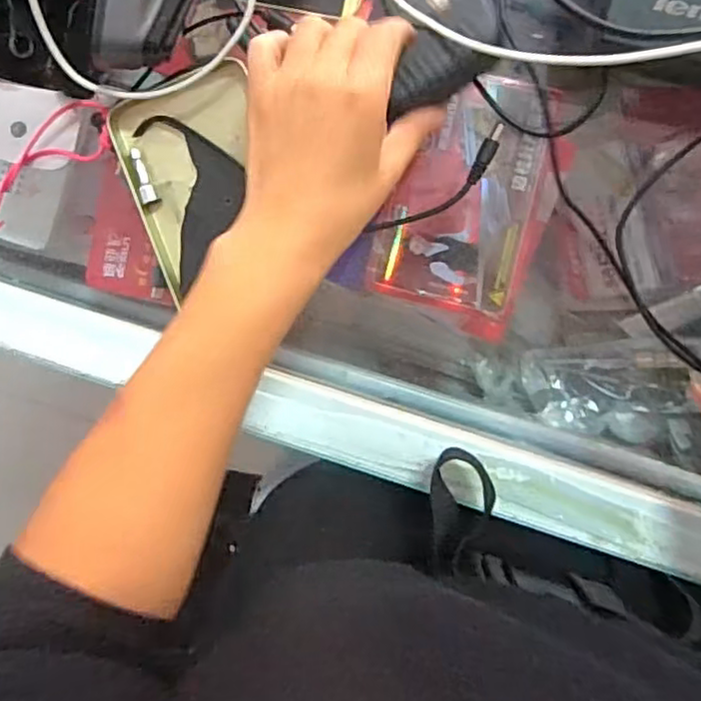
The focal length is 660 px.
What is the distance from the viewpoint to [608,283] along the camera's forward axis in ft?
1.823

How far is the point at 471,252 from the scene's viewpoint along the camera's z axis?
436 mm

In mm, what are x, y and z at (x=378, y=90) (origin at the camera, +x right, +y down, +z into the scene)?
(12, -114, 269)

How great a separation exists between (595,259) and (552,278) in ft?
0.215

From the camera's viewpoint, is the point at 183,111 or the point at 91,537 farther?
the point at 183,111

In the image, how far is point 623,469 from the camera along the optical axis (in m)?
0.534

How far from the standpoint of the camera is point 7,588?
290 millimetres

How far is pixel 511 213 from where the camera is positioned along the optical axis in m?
0.430

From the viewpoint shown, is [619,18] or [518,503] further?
[518,503]

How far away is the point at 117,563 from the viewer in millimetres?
278

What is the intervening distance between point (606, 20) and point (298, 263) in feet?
0.579

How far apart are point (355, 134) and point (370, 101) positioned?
16 millimetres

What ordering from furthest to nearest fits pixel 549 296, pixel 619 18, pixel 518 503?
pixel 549 296 > pixel 518 503 > pixel 619 18

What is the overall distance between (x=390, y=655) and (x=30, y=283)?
0.400 m

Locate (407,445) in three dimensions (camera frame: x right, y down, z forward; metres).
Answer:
(0.032, 0.048, 0.400)

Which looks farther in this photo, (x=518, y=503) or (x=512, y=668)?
(x=518, y=503)

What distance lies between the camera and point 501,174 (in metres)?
0.425

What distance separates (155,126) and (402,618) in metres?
0.292

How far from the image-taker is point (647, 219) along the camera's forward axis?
0.540m

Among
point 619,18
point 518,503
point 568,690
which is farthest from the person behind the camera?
point 518,503

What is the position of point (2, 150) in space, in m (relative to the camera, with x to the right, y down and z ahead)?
(-0.211, -0.123, 0.374)

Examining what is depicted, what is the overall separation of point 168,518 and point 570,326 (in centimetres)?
44.0

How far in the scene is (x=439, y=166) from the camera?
42.7 centimetres
